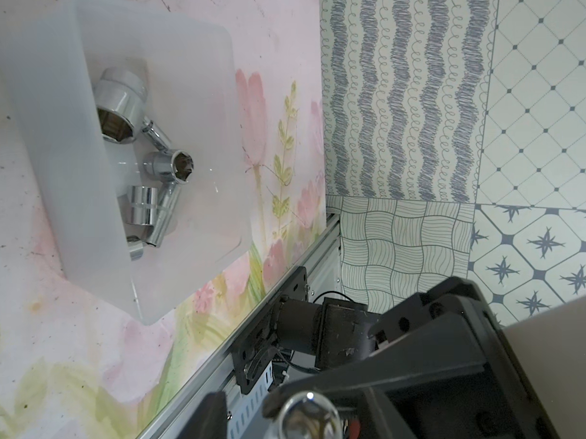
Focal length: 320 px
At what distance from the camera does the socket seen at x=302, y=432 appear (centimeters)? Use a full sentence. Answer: The socket seen at x=302, y=432 sits 9.0 centimetres from the camera.
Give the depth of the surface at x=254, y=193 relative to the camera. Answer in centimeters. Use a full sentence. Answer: The estimated depth of the surface at x=254, y=193 from the camera is 39.5 centimetres.
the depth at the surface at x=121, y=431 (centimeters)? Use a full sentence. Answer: Along the camera's viewing axis, the surface at x=121, y=431 is 24.5 centimetres out.
